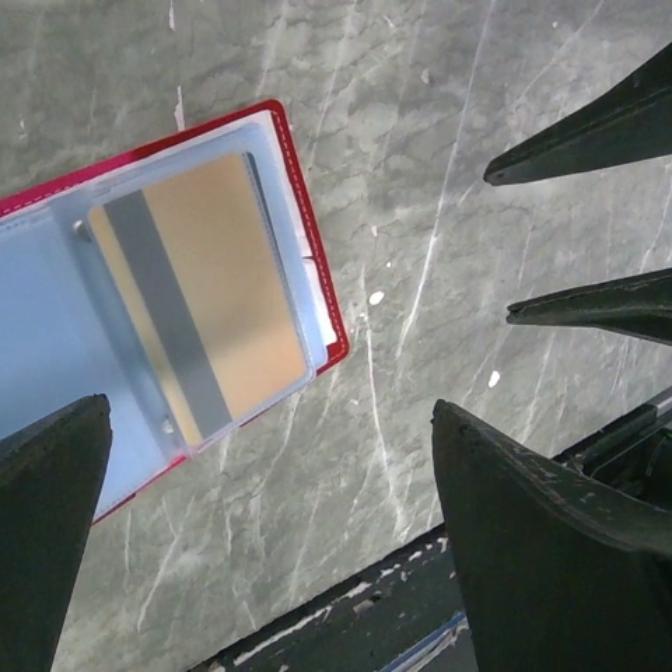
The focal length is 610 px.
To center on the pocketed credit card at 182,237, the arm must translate left.
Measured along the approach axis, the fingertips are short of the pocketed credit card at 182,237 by 6 centimeters.
